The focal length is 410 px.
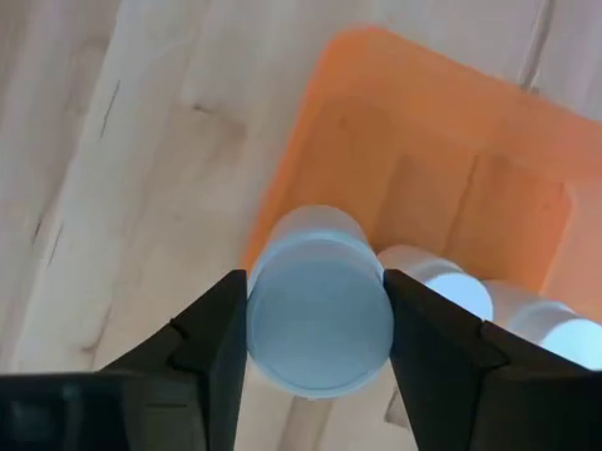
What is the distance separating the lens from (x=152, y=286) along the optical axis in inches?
9.24

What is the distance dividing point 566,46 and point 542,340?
0.176 meters

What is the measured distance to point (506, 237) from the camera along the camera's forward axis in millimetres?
250

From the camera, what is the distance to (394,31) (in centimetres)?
23.7

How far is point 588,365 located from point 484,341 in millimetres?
162

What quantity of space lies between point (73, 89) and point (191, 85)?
66 millimetres

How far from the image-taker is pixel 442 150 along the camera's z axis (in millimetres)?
243

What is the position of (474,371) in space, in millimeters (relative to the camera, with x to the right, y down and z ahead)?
(26, 22, 61)

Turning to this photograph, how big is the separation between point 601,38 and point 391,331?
25.9 centimetres

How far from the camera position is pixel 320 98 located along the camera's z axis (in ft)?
0.772

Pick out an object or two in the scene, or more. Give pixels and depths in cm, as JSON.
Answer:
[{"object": "small white cylindrical pill bottle", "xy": [317, 307], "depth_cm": 9.6}, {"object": "bright orange rectangular plastic basket", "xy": [513, 188], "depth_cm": 24.9}]

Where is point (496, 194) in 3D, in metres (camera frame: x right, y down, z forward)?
(0.116, -0.018, 0.248)

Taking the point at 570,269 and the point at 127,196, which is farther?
the point at 570,269

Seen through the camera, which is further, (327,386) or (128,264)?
(128,264)

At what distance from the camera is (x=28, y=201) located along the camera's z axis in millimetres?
225

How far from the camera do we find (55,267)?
0.229 metres

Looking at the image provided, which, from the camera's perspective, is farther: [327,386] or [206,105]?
[206,105]

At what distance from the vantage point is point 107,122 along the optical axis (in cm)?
22.6
